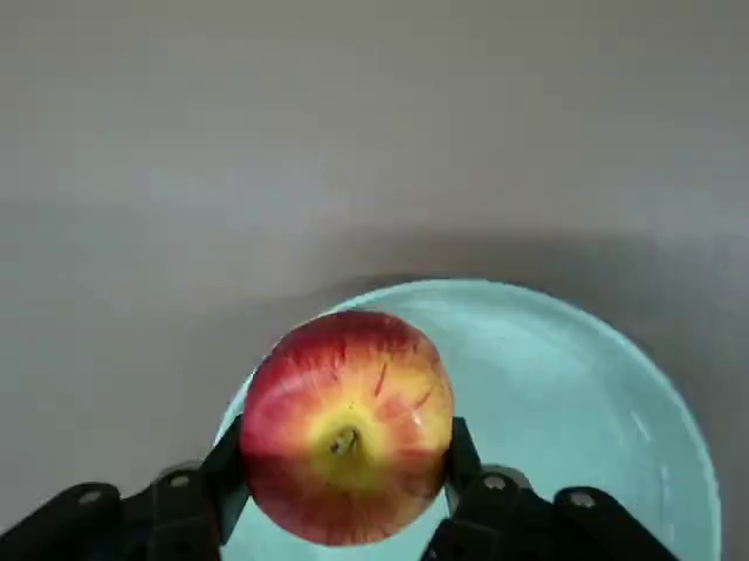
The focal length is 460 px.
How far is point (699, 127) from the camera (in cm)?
17.8
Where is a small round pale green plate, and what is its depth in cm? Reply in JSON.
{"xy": [563, 402], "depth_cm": 18.6}
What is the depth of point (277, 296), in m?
0.20
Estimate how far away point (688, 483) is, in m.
0.17
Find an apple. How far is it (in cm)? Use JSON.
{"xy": [346, 420], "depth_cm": 11.9}
